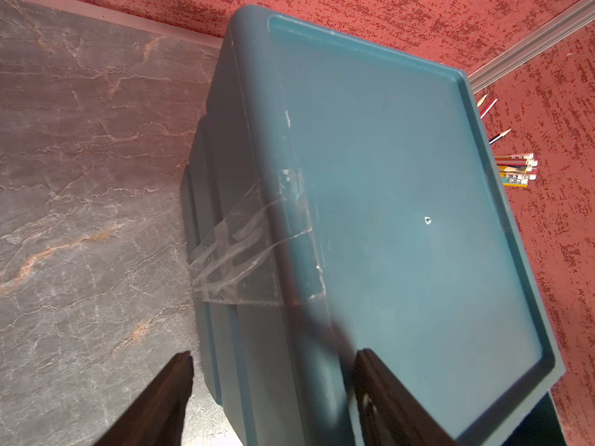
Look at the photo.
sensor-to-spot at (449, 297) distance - 14.1cm.
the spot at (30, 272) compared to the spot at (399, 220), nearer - The spot at (399, 220).
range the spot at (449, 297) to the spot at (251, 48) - 15.0cm.
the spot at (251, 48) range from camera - 10.3cm.
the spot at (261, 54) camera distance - 10.4cm.
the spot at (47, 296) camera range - 20.8cm.
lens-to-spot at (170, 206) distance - 28.0cm.
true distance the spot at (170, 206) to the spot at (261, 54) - 22.6cm.
